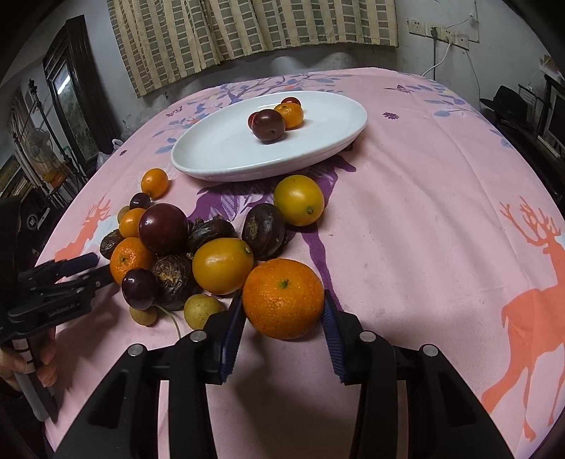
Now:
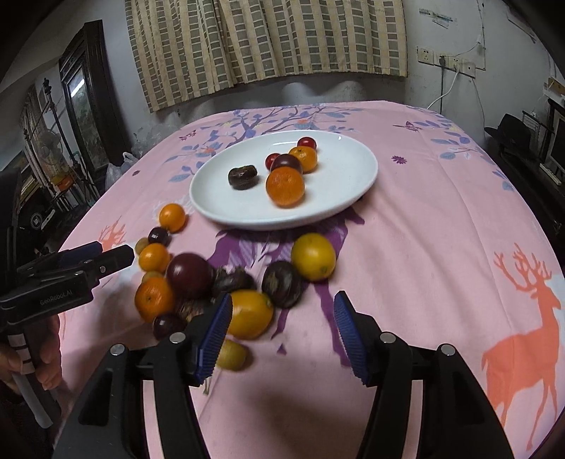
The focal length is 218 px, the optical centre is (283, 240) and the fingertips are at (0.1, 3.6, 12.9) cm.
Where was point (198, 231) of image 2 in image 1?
[180, 192]
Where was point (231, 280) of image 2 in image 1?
[208, 229]
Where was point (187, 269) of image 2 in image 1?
[159, 220]
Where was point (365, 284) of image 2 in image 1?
[360, 228]
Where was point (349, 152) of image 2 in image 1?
[337, 107]
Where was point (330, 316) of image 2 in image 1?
[321, 265]
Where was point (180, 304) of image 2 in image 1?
[155, 262]
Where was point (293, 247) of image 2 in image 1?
[275, 190]
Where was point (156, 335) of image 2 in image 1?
[124, 293]
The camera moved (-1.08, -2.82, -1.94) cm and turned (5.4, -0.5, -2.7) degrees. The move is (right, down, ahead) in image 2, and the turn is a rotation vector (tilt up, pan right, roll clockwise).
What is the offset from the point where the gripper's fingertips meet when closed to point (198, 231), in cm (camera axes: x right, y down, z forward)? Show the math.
Match in image 1: (180, 192)
Lens distortion: too large to triangulate
Depth ~ 25.5 cm
Right of the camera ~ -10.6 cm
Down from the camera ~ -1.2 cm
From the fingertips = (right, down, depth) - fingertips = (-10.6, -1.2, 25.5) - (0.1, 3.6, 12.9) = (-10.7, -4.8, 12.6) cm
Between the fingers? no
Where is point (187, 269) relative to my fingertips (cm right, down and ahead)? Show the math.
Match in image 1: (159, 220)
Lens distortion: too large to triangulate
Depth ~ 15.4 cm
Right of the camera ~ -7.4 cm
Down from the camera ~ 2.2 cm
From the fingertips = (right, down, depth) - fingertips = (-7.4, 2.2, 15.4) - (0.1, 3.6, 12.9) = (-7.5, -1.4, 2.5) cm
Between the fingers? no
